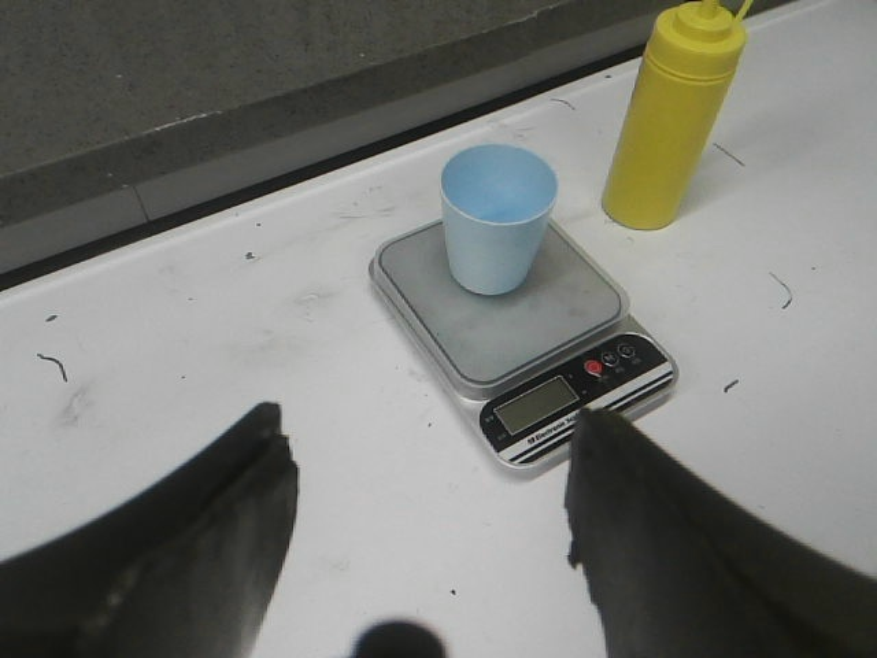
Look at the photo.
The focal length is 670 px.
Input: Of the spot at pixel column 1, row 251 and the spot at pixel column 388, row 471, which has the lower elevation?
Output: spot at pixel column 388, row 471
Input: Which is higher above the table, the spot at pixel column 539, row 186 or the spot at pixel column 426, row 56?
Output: spot at pixel column 539, row 186
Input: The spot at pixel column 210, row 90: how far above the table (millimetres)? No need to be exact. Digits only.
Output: 96
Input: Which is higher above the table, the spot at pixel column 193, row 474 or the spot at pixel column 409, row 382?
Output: spot at pixel column 193, row 474
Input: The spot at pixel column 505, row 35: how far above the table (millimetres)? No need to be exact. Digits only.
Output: 81
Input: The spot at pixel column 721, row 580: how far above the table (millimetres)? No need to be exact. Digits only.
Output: 324
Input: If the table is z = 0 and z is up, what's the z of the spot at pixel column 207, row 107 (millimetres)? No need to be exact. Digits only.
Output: 96
